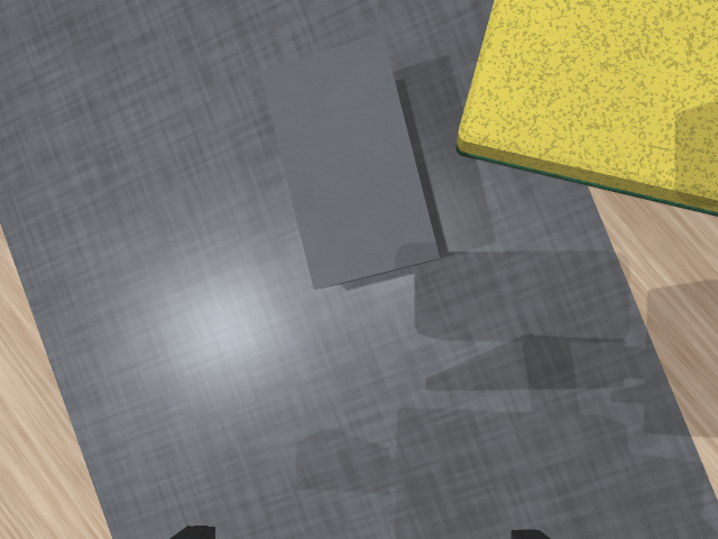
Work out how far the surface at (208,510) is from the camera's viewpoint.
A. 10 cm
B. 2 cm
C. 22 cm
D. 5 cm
C
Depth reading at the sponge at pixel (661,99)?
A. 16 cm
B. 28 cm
A
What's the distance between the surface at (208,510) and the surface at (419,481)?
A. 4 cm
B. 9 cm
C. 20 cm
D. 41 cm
B
